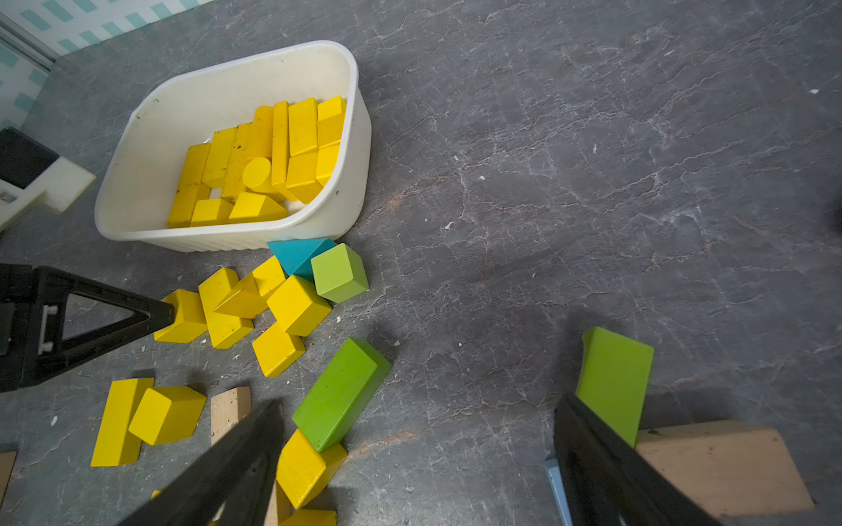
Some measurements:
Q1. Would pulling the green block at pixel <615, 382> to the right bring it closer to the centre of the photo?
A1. No.

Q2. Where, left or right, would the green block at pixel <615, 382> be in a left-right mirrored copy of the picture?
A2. Left.

